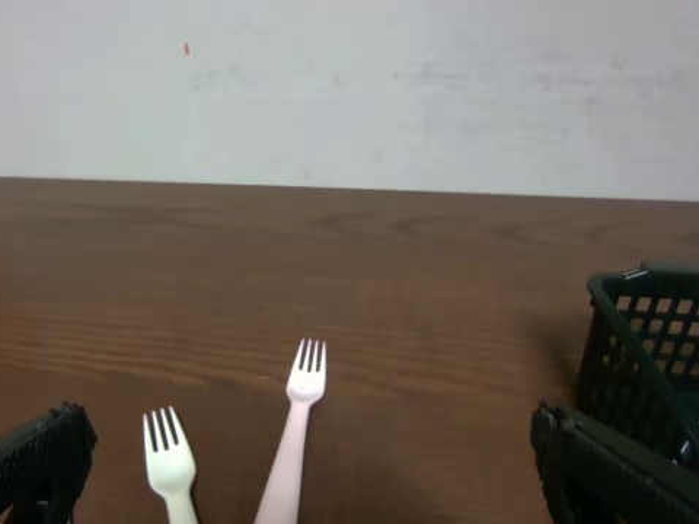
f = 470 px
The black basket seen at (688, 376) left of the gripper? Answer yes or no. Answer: No.
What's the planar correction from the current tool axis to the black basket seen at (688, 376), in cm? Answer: 25.1 right / 13.1 down
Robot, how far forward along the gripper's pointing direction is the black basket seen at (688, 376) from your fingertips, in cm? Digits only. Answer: 17.5
